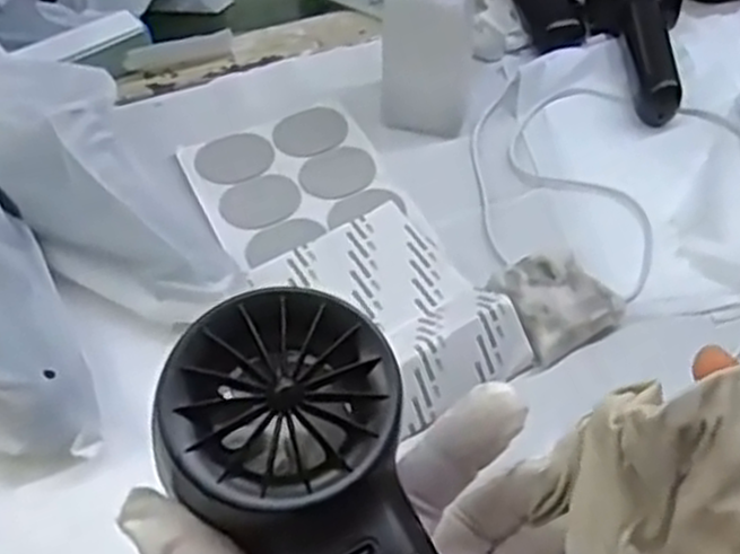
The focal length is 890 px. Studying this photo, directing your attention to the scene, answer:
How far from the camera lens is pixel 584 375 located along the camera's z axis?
1.547 feet

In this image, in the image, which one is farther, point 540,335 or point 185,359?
point 540,335

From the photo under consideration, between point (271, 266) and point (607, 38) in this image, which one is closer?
point (271, 266)

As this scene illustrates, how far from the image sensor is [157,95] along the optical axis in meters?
0.630

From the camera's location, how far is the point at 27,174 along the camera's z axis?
0.501 metres

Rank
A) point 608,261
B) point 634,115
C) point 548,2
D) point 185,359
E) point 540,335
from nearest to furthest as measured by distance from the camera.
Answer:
point 185,359 < point 540,335 < point 608,261 < point 634,115 < point 548,2

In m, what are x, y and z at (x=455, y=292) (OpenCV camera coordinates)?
(0.049, 0.009, 0.498)

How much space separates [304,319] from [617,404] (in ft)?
0.279

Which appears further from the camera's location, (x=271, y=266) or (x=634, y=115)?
(x=634, y=115)

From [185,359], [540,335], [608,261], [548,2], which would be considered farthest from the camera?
[548,2]

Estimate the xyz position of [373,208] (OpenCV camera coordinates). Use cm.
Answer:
(0.4, -4.2, 54.7)

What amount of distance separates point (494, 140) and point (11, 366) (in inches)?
12.02

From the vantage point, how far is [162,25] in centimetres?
68.7

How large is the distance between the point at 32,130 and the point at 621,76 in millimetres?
373

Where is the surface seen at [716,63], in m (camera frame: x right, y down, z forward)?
(0.251, -0.155, 0.606)

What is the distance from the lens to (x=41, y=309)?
468 mm

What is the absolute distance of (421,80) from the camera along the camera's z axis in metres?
0.564

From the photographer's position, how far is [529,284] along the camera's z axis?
1.601ft

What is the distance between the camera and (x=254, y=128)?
59.6 cm

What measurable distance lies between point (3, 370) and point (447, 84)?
0.294 metres

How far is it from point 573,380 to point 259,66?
1.080 feet

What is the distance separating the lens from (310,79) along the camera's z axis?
0.623 m

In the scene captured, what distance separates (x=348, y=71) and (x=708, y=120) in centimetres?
25.1
